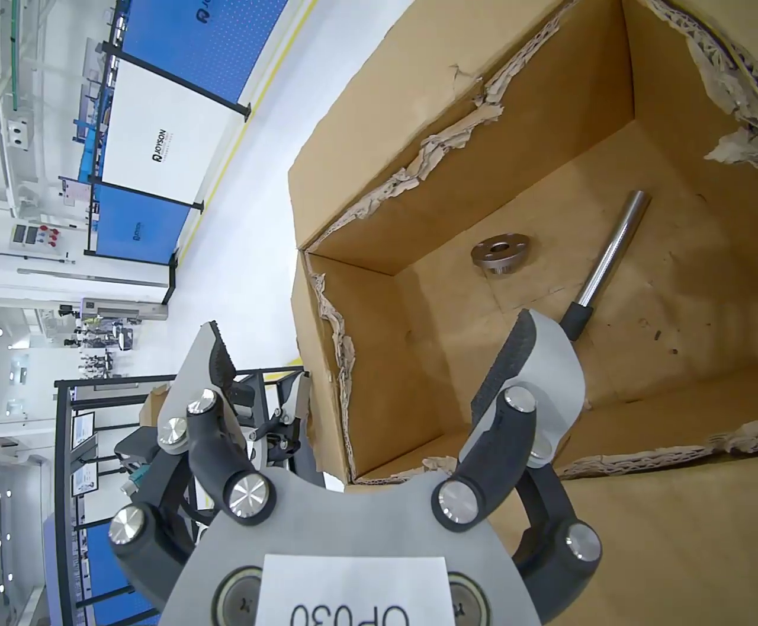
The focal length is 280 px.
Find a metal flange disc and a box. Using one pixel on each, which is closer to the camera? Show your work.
Metal flange disc: at (500, 254), depth ≈ 28.9 cm
Box: at (521, 137), depth ≈ 22.8 cm
Compare the depths: 22.8 < 28.9
Answer: box
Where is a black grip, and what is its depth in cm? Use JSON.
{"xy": [577, 320], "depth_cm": 24.4}
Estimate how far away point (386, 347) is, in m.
0.332
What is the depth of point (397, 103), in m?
0.223
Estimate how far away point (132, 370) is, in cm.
384.6
